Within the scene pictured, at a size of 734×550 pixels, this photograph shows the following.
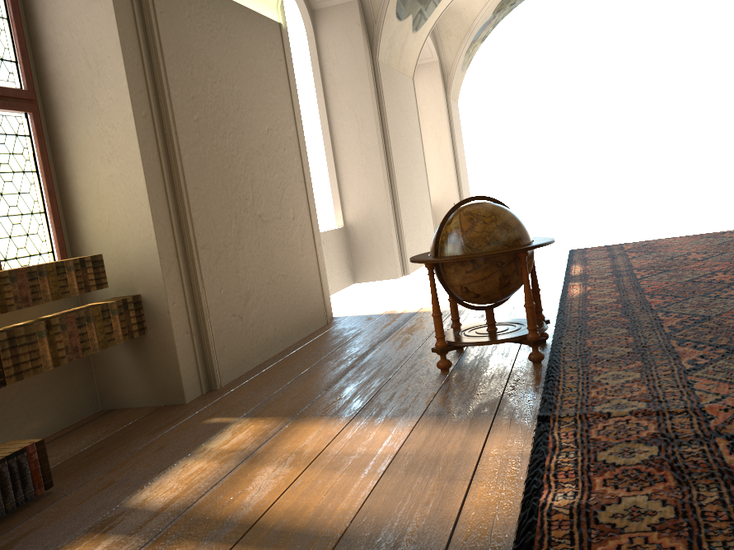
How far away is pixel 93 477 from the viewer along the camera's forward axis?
16.0 ft

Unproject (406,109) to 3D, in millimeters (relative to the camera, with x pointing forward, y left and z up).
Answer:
(15916, -862, 3614)

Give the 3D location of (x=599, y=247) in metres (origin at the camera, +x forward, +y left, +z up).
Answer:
(13.90, -4.43, 0.53)

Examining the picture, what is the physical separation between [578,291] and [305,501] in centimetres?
613

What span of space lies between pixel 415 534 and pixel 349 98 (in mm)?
11413

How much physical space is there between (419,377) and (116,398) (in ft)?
9.25

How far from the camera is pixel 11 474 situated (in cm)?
437

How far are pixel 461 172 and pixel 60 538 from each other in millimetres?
19217

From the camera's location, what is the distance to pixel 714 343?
571cm

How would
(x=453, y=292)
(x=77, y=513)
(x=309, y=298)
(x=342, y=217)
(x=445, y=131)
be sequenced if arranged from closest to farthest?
(x=77, y=513) → (x=453, y=292) → (x=309, y=298) → (x=342, y=217) → (x=445, y=131)

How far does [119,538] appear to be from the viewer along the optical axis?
12.4 ft

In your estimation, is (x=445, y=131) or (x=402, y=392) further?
(x=445, y=131)

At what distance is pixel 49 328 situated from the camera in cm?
540

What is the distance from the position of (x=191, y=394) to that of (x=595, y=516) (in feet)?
14.2

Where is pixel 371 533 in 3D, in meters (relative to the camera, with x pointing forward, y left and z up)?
(3.42, -0.02, -1.21)

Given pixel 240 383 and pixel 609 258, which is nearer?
pixel 240 383

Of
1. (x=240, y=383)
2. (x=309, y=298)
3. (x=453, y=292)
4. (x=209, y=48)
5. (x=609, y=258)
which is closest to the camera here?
(x=453, y=292)

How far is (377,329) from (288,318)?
1076 millimetres

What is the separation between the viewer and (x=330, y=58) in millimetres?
13796

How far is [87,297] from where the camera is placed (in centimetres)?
668

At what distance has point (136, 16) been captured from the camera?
647 cm

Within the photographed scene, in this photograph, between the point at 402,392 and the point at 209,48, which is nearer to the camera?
the point at 402,392

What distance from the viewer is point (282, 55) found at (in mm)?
9423
